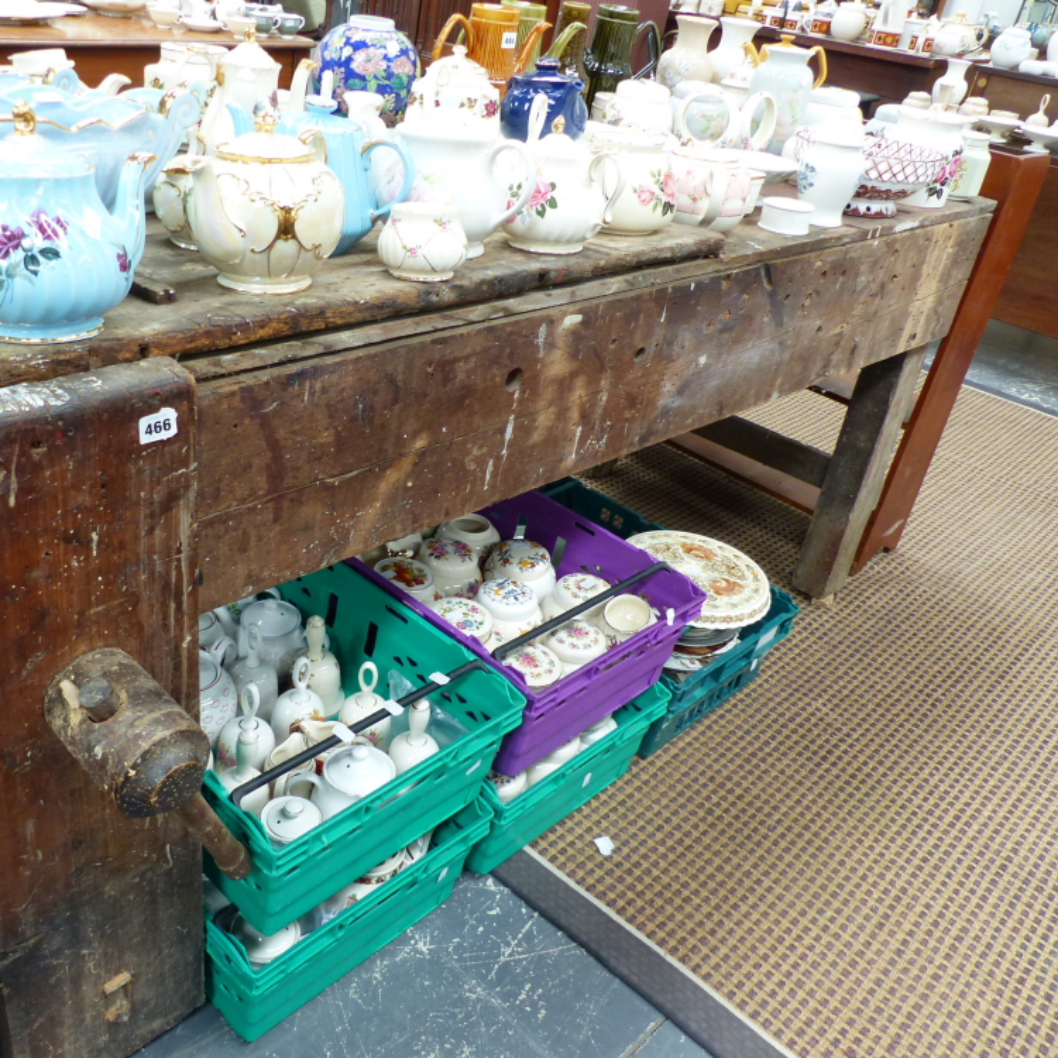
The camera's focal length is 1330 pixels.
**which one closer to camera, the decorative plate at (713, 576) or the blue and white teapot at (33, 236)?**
the blue and white teapot

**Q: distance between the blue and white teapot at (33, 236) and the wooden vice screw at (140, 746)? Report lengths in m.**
about 0.44 m

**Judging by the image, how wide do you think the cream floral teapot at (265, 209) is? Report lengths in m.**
about 0.18 m

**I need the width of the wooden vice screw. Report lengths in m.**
about 0.10 m

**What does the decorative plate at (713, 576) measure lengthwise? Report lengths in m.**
about 0.25 m

